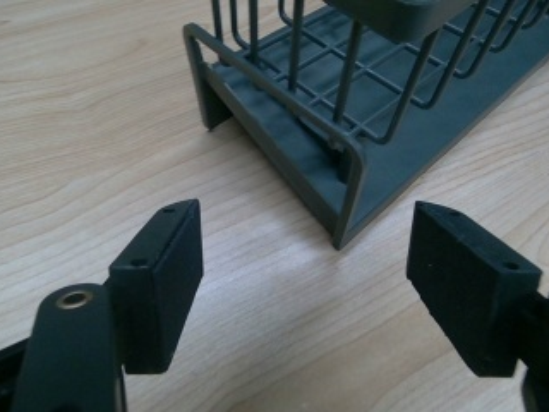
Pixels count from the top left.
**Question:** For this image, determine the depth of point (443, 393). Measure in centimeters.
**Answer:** Approximately 13.1 cm.

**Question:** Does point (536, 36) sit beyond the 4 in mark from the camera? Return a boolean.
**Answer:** True

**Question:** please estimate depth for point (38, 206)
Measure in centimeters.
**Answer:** 16.6 cm.

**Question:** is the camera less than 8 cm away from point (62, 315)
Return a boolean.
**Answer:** True

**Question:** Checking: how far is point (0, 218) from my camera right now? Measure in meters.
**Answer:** I'd estimate 0.162 m.

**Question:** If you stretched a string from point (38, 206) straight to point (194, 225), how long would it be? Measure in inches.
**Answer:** About 4.3 in apart.

